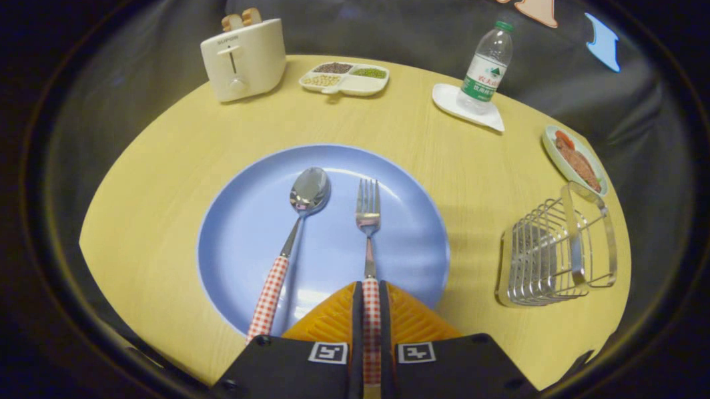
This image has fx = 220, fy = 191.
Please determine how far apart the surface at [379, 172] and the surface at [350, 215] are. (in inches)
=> 2.3 in or so.
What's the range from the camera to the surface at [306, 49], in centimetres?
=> That's 51.2 cm.
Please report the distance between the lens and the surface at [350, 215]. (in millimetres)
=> Depth: 206 mm.
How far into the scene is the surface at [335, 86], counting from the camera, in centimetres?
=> That's 32.5 cm.
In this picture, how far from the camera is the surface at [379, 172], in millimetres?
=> Somewhere near 221 mm.
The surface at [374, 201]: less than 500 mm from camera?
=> yes
